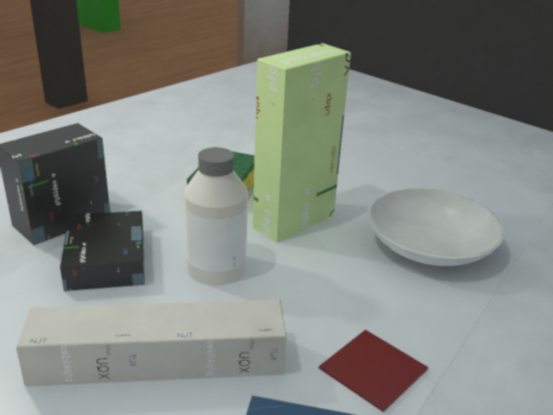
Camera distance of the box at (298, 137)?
The z-distance from the camera to the box at (298, 137) is 58.8 cm.
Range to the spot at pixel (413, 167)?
The z-distance from the camera to the spot at pixel (413, 167) is 79.0 cm.
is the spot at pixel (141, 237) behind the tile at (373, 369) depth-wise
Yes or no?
yes
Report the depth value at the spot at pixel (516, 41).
From the lens, the spot at pixel (516, 41) is about 89.9 cm away.
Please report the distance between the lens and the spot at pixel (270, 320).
By my estimate, the spot at pixel (270, 320) is 47.1 cm from the camera.
